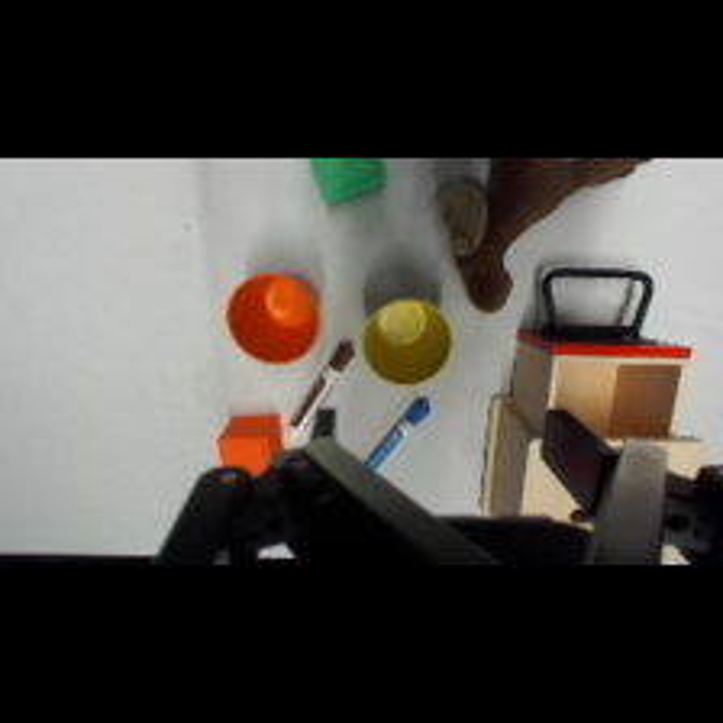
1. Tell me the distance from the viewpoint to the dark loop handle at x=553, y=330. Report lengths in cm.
36.9 cm
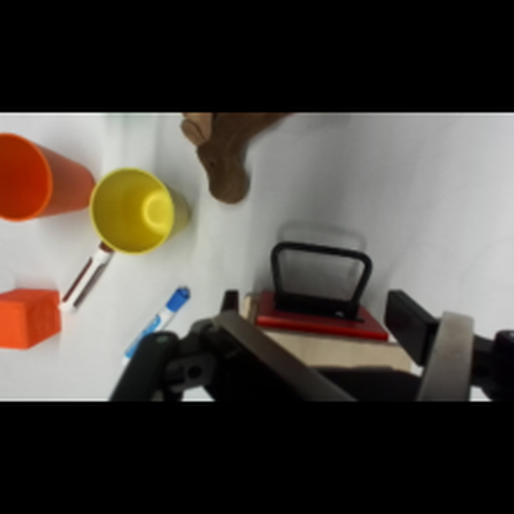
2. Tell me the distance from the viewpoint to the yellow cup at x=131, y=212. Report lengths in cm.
31.3 cm
